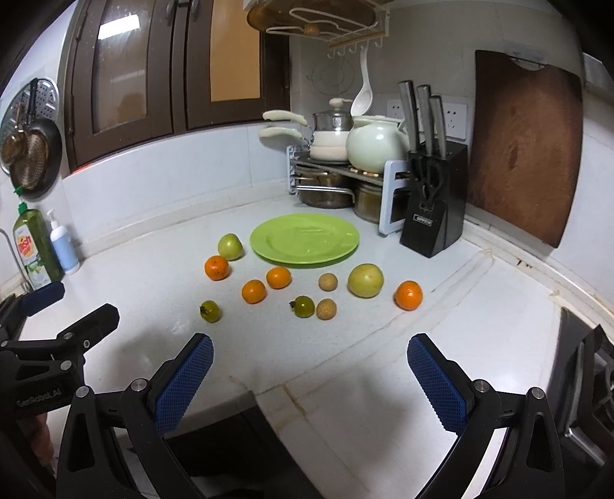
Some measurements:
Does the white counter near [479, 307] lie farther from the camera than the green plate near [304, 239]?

no

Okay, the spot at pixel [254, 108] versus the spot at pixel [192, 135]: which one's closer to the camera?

spot at pixel [192, 135]

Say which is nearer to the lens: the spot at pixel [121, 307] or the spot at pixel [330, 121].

spot at pixel [121, 307]

